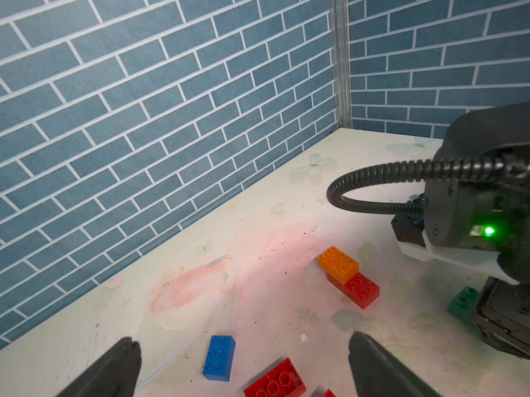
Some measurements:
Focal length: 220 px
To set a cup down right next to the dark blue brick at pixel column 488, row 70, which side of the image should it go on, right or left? right
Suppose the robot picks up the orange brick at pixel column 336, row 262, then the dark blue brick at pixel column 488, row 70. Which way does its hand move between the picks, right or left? right
